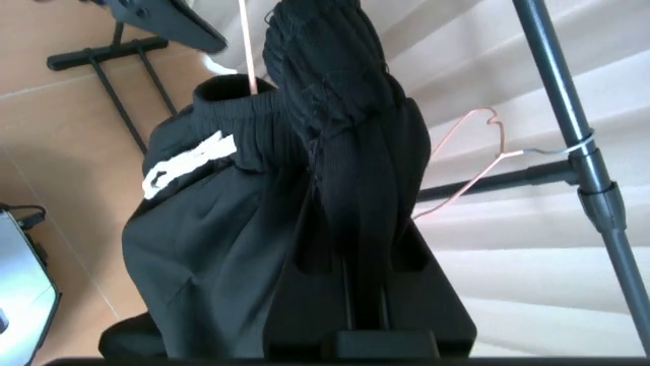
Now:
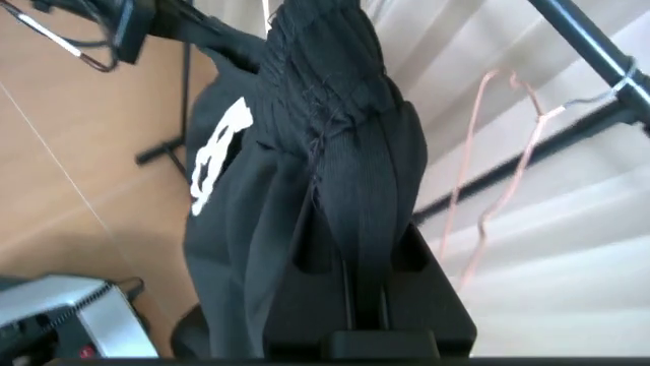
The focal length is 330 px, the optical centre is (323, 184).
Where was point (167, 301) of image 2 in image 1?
[71, 231]
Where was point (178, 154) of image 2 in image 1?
[106, 69]
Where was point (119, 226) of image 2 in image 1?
[17, 138]
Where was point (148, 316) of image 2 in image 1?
[46, 247]
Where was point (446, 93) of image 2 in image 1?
[410, 82]
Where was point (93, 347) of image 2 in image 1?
out of view
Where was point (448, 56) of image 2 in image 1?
[422, 47]
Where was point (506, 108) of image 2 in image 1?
[460, 113]
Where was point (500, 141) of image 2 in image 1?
[445, 142]
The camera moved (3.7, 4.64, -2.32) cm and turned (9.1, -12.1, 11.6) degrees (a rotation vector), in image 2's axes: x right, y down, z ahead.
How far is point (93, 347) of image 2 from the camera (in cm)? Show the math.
Match in image 1: out of view, so can't triangulate
Depth by eye ≈ 80.3 cm
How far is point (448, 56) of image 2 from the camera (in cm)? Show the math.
Match in image 1: (422, 47)
Lens distortion: small
Without the rotation = (422, 47) rotated by (-9.1, 12.1, -11.6) degrees = (469, 73)
Shift in x = 469 - 448 = 21 px
Pixels from centre = 469 - 323 = 146 px
Depth = (focal length × move right - pixels from centre × move ahead) / shift = (330 × 3.7 - 146 × (-2.32)) / 21 = (1221 - (-338.72)) / 21 = 1559.72 / 21 = 74.3 cm
